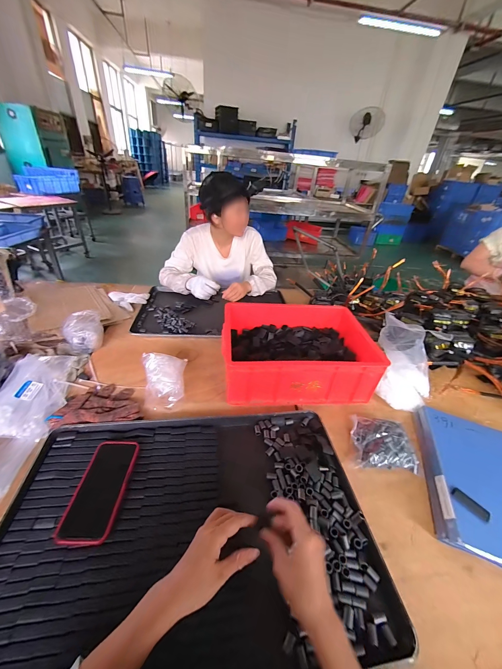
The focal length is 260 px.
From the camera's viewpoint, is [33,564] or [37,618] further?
[33,564]

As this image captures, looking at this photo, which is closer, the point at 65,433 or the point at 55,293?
the point at 65,433

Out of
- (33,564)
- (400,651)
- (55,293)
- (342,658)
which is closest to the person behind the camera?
(342,658)

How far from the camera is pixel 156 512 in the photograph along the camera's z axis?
0.439m

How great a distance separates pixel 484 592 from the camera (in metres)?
0.408

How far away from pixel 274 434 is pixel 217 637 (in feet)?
1.054

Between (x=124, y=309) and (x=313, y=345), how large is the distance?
0.706 meters

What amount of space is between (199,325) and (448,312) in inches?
37.74

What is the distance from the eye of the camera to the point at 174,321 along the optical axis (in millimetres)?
932

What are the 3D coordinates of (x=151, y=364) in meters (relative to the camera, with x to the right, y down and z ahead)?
(-0.252, 0.077, 0.654)

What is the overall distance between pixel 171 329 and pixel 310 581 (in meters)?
0.750

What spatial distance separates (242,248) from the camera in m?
1.239

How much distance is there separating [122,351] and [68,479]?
0.385 meters

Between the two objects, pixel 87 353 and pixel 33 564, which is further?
pixel 87 353

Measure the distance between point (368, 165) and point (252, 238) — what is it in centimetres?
174.2

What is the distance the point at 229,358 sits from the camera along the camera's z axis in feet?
1.983

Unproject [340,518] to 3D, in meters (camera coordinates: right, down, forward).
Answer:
(0.159, 0.326, 0.457)

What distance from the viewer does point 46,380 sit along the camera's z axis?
0.659 metres

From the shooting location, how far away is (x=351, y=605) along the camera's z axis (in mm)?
370

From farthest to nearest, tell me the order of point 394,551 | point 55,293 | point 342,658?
point 55,293, point 394,551, point 342,658

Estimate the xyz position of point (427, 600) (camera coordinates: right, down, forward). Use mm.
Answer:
(269, 404, 392)

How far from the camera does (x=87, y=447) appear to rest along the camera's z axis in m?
0.523

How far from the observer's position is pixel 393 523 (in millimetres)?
474
